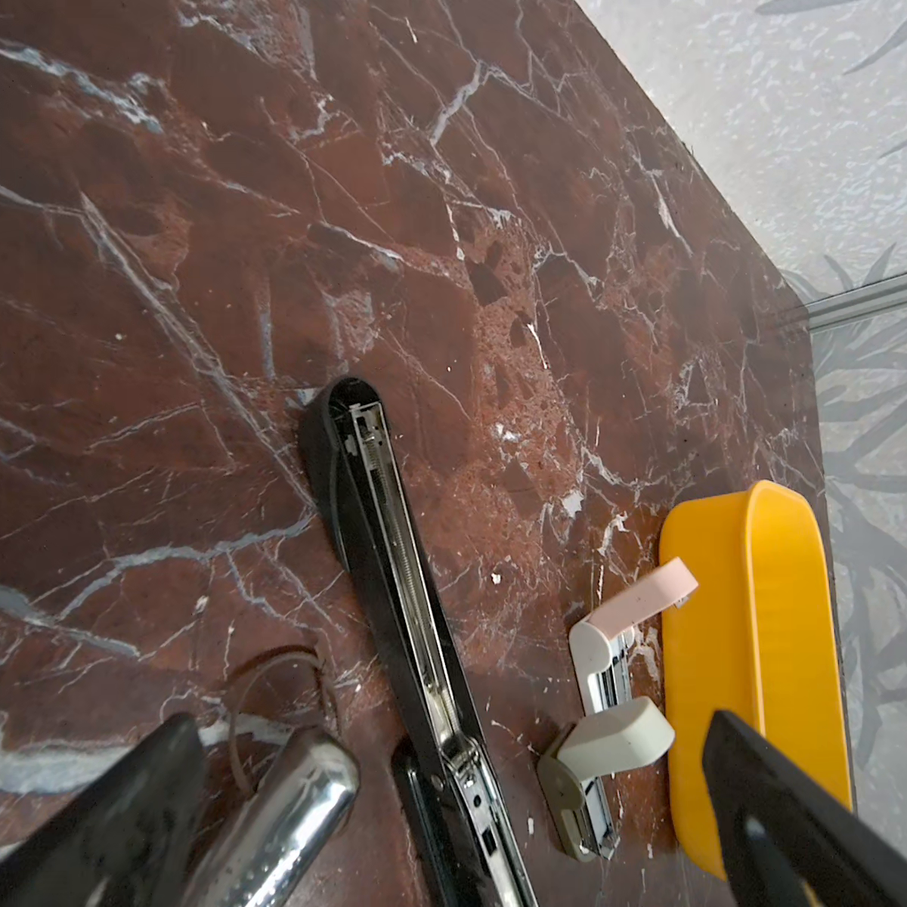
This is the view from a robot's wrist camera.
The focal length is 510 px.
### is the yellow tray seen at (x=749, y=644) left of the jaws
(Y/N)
N

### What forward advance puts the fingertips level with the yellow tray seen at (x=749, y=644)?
Around 15.3 cm forward.

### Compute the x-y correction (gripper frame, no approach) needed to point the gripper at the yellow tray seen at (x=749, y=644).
Move 17.4 cm right and 13.7 cm down.

